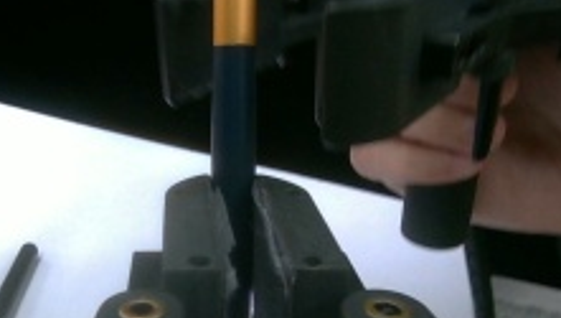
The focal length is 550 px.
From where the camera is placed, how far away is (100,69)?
100.5 centimetres

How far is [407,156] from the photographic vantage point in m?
0.217

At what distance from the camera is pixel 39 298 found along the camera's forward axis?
309 mm

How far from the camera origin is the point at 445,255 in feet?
1.481

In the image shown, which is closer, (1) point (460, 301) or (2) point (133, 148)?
(1) point (460, 301)

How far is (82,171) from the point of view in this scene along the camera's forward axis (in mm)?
459

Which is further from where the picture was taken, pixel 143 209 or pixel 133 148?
pixel 133 148

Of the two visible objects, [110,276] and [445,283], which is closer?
[110,276]

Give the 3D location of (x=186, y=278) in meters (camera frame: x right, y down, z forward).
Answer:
(-0.011, 0.014, 0.065)

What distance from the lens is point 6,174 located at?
42.7cm

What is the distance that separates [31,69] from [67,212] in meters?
0.776

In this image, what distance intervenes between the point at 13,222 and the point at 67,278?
2.99 inches

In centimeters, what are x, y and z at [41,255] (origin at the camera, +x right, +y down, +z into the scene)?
(-15.9, 6.4, 34.5)

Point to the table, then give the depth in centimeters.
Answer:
(62,199), 41.1 centimeters

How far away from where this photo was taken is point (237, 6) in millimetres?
84

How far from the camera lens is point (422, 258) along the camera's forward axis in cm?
44.2

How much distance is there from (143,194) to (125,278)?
0.368ft

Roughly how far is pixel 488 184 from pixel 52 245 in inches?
10.62
